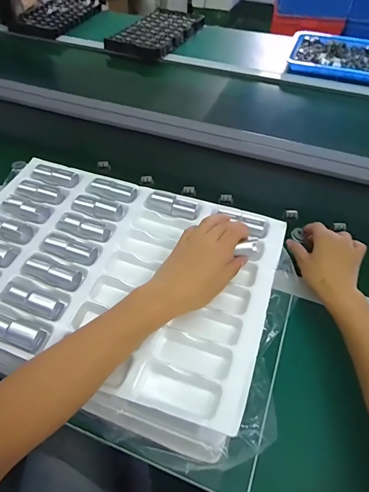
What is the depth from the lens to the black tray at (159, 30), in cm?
123.0
